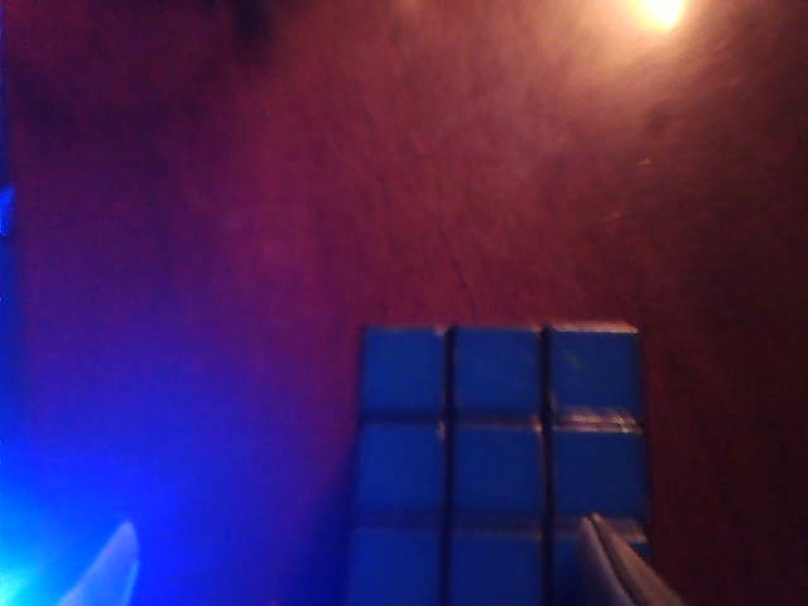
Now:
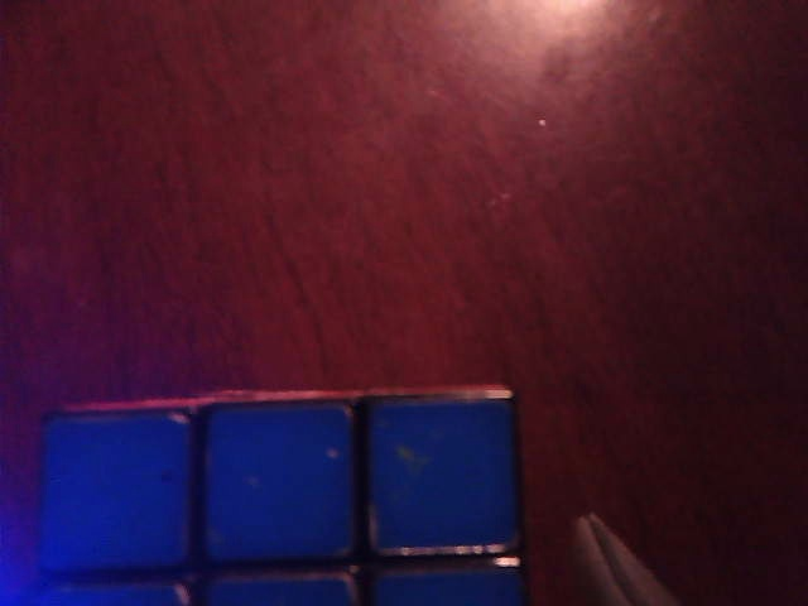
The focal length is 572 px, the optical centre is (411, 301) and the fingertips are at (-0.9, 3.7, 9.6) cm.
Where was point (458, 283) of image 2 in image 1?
[577, 276]
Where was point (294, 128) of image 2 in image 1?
[460, 163]
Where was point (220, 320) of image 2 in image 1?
[405, 296]
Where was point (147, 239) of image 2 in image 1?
[355, 238]
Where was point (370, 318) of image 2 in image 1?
[510, 299]
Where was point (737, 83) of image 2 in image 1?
[800, 137]
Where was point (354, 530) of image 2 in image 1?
[541, 400]
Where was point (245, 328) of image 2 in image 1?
[422, 302]
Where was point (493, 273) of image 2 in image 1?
[603, 270]
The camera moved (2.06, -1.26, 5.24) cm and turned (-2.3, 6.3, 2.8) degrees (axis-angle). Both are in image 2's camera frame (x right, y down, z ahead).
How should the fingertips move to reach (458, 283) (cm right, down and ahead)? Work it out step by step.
Same point in image 1: (577, 276)
Lens distortion: small
Without the rotation = (577, 276) rotated by (2.3, -6.3, -2.8) degrees = (509, 247)
Disparity in x = 509 - 458 = 51 px
Pixels from centre = 509 - 411 = 98 px
Depth = (focal length * move right - pixels from centre * move ahead) / disparity = (572 * 2.06 - 98 * 5.24) / 51 = (1178.32 - 513.52) / 51 = 664.8 / 51 = 13.0 cm
Right of the camera = (x - centre x) * depth / focal length = (458 - 411) * 13.0 / 572 = 1.1 cm
Down from the camera = (y - centre y) * depth / focal length = (283 - 301) * 13.0 / 572 = -0.4 cm
Offset = (right, down, depth) - fingertips = (1.1, -0.4, 13.0) - (-0.9, 3.7, 9.6) = (2.0, -4.1, 3.4) cm
Between the fingers? no
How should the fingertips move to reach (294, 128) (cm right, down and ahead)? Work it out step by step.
Same point in image 1: (460, 163)
Lens distortion: small
Without the rotation = (460, 163) rotated by (2.3, -6.3, -2.8) degrees = (390, 138)
Disparity in x = 390 - 294 = 96 px
Pixels from centre = 390 - 411 = -21 px
Depth = (focal length * move right - pixels from centre * move ahead) / disparity = (572 * 2.06 - (-21) * 5.24) / 96 = (1178.32 - (-110.04)) / 96 = 1288.36 / 96 = 13.4 cm
Right of the camera = (x - centre x) * depth / focal length = (294 - 411) * 13.4 / 572 = -2.7 cm
Down from the camera = (y - centre y) * depth / focal length = (128 - 301) * 13.4 / 572 = -4.1 cm
Offset = (right, down, depth) - fingertips = (-2.7, -4.1, 13.4) - (-0.9, 3.7, 9.6) = (-1.8, -7.8, 3.8) cm
Between the fingers? no
